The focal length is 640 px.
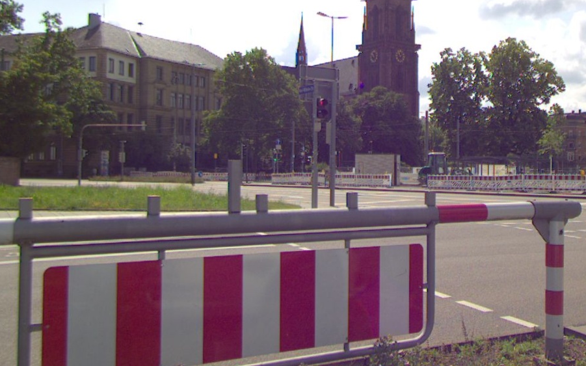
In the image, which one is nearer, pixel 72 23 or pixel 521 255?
pixel 521 255

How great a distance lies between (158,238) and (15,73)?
50.3 metres

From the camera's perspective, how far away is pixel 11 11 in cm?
5855

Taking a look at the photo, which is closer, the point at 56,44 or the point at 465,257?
the point at 465,257

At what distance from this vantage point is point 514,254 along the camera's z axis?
922cm

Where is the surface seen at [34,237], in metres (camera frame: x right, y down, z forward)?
(-4.18, 0.85, 11.28)

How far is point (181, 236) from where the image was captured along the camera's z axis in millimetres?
11028

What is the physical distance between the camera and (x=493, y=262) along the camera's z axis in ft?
28.4

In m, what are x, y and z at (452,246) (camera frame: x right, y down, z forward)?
(2.61, 0.99, 10.23)

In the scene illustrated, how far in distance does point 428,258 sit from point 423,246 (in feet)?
4.25

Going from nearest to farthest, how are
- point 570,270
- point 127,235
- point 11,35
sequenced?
point 570,270 → point 127,235 → point 11,35

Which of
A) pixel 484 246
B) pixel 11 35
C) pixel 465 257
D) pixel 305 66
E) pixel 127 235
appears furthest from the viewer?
pixel 11 35

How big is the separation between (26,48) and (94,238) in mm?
51073

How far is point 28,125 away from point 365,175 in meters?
28.0

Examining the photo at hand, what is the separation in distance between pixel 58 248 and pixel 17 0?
5559cm

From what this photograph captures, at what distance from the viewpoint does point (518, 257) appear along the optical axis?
9.17 m

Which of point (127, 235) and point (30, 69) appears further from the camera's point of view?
point (30, 69)

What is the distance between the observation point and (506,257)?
893 cm

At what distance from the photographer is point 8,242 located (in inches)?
424

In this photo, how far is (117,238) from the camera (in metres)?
10.9

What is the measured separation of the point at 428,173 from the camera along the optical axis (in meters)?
46.1

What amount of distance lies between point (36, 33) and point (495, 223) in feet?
193

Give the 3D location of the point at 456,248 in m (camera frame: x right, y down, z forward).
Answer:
(2.60, 0.99, 9.93)
